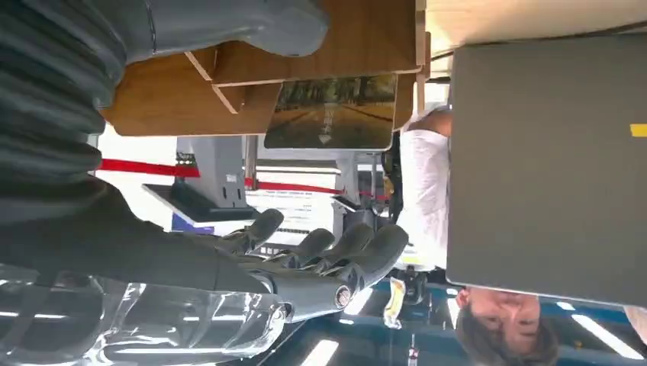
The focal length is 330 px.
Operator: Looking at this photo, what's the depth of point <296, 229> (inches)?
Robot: Close to 378.6in.
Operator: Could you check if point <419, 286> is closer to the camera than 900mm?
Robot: nope
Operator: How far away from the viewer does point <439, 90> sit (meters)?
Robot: Depth: 0.504m.
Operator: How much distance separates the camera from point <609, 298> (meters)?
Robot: The depth is 0.233m.
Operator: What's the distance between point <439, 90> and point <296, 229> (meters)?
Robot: It's about 9.278m.
